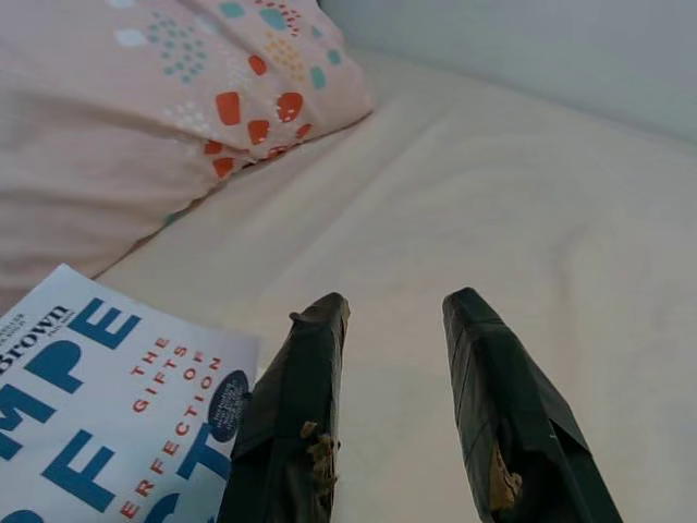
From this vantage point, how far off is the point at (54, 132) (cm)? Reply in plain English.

The point at (54, 132) is at a depth of 29.4 cm.

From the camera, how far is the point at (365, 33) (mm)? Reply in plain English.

The depth of the point at (365, 33) is 885 mm.

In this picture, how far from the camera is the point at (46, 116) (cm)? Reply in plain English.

From where the picture was taken, the point at (46, 116) is about 29.0 cm away.

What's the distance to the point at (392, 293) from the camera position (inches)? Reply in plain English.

Looking through the camera, the point at (392, 293) is about 13.6 in away.

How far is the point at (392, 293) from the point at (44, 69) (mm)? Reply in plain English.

The distance separating the point at (392, 293) and the point at (44, 69) is roughly 286 mm.

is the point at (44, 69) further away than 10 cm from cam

yep

